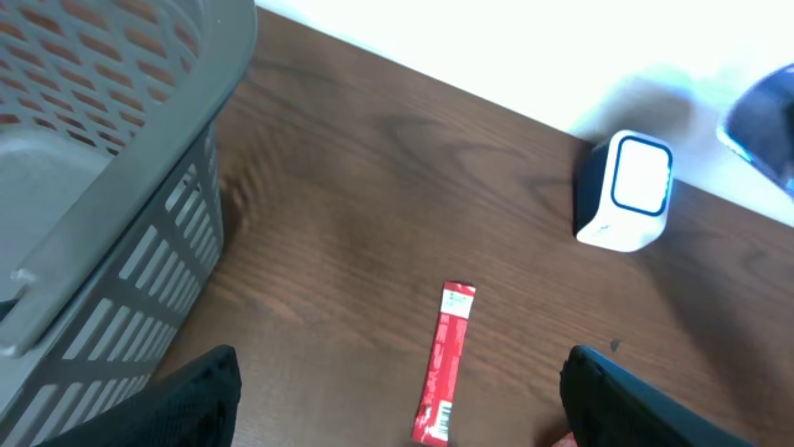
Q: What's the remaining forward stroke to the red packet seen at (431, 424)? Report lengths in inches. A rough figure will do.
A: The red packet seen at (431, 424) is 7 inches ahead.
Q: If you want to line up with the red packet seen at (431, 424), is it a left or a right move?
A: Right, judging by the image.
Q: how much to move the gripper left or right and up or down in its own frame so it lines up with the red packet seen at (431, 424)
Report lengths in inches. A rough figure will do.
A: To line the gripper up with the red packet seen at (431, 424) in its own frame, it should move 1 inch right and 10 inches down.
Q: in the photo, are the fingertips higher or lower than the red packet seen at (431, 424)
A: The fingertips are higher in the photo.
